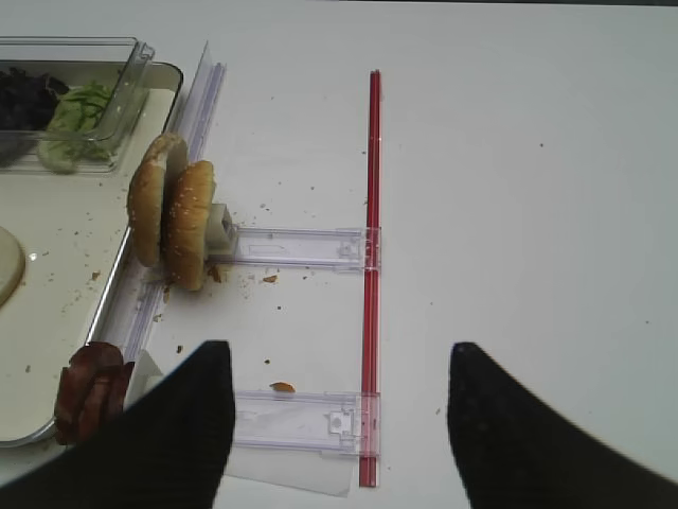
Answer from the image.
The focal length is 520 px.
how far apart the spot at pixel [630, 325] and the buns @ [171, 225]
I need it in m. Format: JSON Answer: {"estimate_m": 0.33}
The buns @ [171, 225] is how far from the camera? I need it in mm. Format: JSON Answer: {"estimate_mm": 335}
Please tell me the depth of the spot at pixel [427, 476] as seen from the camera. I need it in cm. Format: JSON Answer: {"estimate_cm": 31}
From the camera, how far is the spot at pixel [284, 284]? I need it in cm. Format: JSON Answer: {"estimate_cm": 39}
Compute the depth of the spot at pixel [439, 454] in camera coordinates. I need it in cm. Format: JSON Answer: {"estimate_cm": 10}
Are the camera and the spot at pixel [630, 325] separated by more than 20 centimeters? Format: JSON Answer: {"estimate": true}
